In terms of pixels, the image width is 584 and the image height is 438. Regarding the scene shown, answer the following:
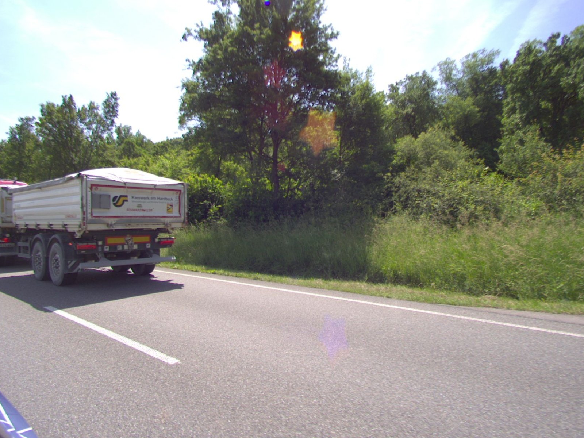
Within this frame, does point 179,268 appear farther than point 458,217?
No

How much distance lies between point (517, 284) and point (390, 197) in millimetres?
7421

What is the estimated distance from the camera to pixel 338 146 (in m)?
20.9

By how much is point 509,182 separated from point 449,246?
17.8 feet

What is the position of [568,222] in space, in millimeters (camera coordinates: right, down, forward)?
(7473, 102, 10005)

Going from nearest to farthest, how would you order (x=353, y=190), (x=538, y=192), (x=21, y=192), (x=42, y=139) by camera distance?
(x=21, y=192) < (x=538, y=192) < (x=353, y=190) < (x=42, y=139)

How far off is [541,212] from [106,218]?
12.1m

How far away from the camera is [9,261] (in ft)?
36.4

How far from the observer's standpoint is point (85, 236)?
28.5 ft

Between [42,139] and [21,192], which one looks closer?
[21,192]

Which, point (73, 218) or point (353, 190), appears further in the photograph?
point (353, 190)

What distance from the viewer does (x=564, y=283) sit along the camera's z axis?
8135mm

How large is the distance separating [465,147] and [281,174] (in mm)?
10307

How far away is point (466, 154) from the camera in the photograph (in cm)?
1541

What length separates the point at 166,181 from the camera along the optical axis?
707 centimetres

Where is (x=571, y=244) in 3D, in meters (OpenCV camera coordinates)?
(6.90, 0.61, 9.17)

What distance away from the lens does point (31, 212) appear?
9508mm

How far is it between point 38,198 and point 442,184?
11.8m

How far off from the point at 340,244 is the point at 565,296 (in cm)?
598

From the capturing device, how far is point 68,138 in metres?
49.3

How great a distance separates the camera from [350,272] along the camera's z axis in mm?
11511

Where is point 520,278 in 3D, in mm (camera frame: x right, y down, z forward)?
(5465, 1386, 8838)

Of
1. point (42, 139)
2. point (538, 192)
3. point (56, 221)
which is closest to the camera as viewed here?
point (56, 221)
